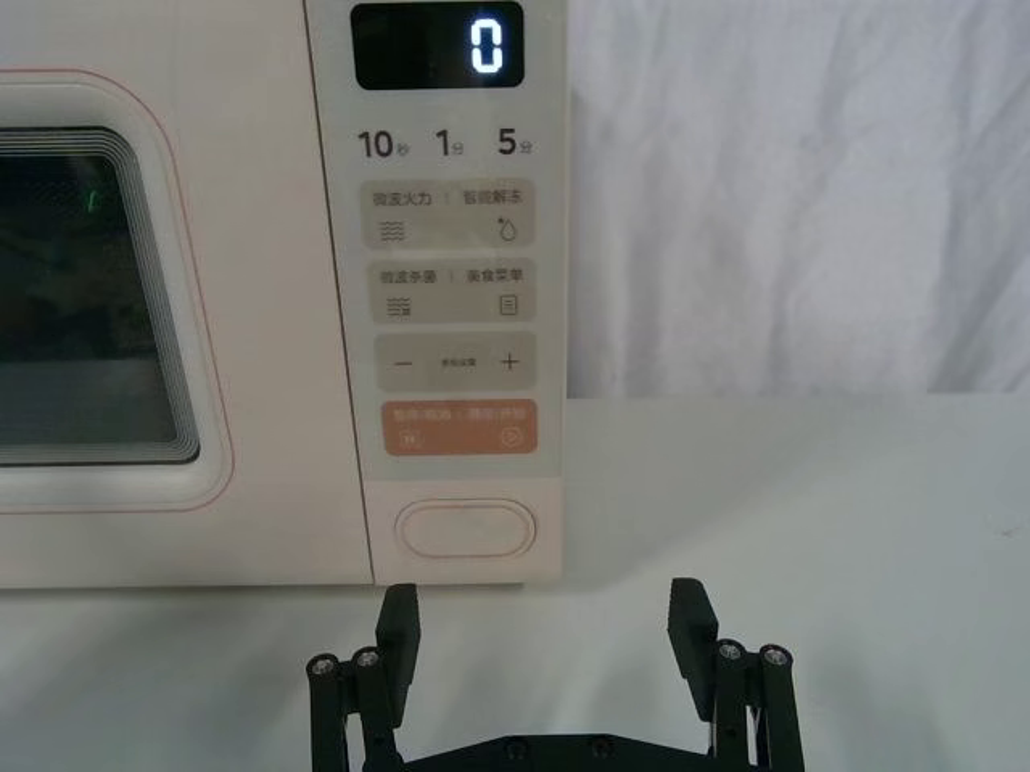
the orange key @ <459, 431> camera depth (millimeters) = 244
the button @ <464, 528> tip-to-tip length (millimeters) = 57
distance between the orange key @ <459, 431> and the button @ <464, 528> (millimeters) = 45
